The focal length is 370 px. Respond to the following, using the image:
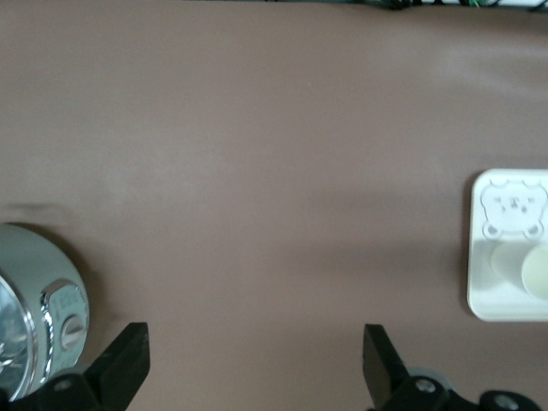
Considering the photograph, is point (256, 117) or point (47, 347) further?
point (256, 117)

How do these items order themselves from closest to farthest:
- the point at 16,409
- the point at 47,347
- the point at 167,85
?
the point at 16,409, the point at 47,347, the point at 167,85

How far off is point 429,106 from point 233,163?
0.971ft

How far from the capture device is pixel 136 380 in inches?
5.55

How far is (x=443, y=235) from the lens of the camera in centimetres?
53.5

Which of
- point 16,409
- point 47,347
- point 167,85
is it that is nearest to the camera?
point 16,409

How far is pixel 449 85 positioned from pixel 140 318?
0.563 meters

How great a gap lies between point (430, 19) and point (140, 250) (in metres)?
0.534

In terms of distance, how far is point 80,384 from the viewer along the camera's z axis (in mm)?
110

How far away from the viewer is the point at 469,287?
52.7 centimetres

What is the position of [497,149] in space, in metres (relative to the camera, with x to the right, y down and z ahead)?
(0.330, -0.083, 0.530)

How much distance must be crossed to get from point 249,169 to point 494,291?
0.407 m

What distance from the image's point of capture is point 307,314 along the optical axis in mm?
536

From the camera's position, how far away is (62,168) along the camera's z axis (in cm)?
51.9

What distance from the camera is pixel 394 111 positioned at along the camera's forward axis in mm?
524

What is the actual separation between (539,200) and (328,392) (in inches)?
16.78

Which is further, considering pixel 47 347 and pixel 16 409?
pixel 47 347

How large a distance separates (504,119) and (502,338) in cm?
33.0

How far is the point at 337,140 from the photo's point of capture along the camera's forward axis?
1.721 feet

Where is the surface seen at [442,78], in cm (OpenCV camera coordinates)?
(24.4, -18.4, 52.4)

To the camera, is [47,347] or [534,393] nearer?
[47,347]

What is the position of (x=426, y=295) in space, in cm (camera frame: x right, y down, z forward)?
(22.7, 13.4, 53.9)

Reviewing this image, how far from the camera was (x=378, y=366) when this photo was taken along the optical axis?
0.125m
